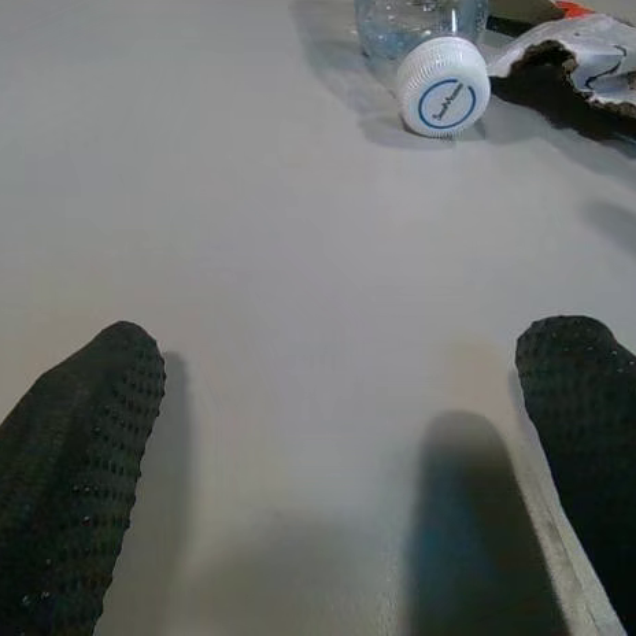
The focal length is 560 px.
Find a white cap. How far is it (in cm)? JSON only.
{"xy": [442, 84], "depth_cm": 17.6}
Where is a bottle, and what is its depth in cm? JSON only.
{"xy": [420, 25], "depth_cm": 19.9}
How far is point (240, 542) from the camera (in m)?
0.09
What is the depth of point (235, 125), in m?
0.17
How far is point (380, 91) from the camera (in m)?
0.20
